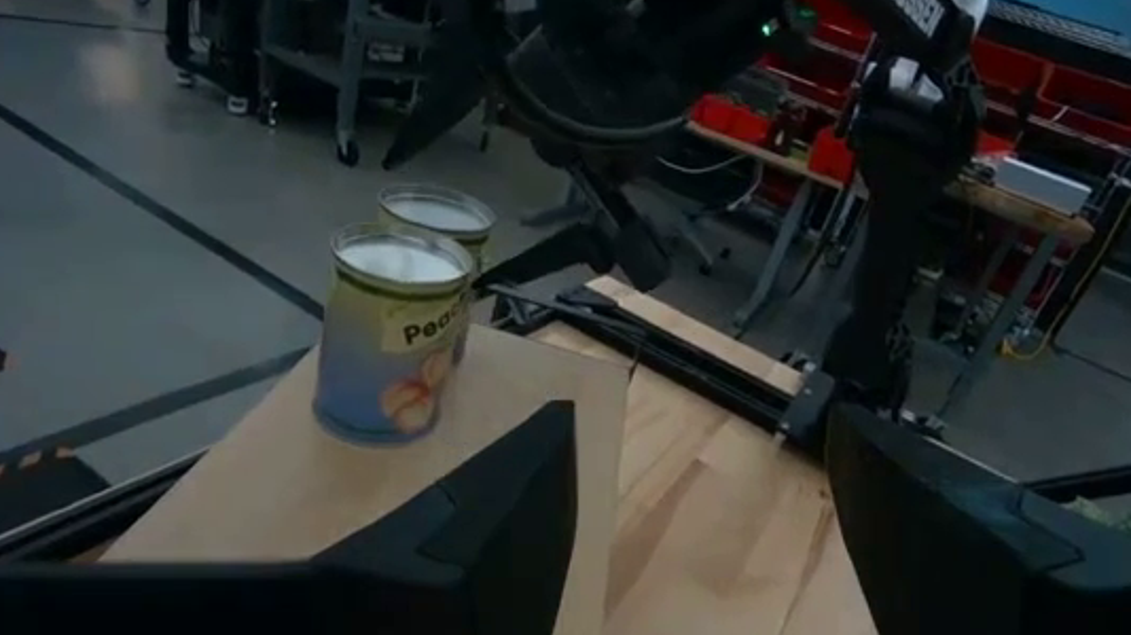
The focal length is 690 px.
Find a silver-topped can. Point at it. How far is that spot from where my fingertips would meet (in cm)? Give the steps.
Where the fingertips would meet: pixel (716, 441), depth ≈ 11.0 cm
Silver-topped can: pixel (397, 316), depth ≈ 31.8 cm
Forward = object depth − fingertip depth = 31.8 − 11.0 = 20.8 cm
Right of the fingertips ≈ -12.9 cm
Down from the fingertips ≈ -2.2 cm
Distance = √(forward² + right² + down²) = √(20.8² + (-12.9)² + (-2.2)²) = 24.6 cm
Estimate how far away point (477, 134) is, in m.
4.646
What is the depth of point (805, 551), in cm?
62.4
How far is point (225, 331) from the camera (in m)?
2.137
